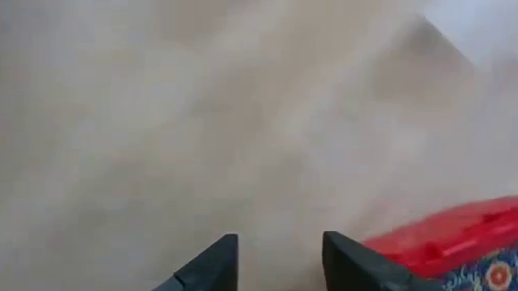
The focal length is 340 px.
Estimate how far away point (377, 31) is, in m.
0.153
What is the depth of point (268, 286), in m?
0.131
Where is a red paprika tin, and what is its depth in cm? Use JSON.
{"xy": [489, 247], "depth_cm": 13.2}
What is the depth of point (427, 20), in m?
0.156
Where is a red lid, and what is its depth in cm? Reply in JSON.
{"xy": [444, 241], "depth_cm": 13.0}
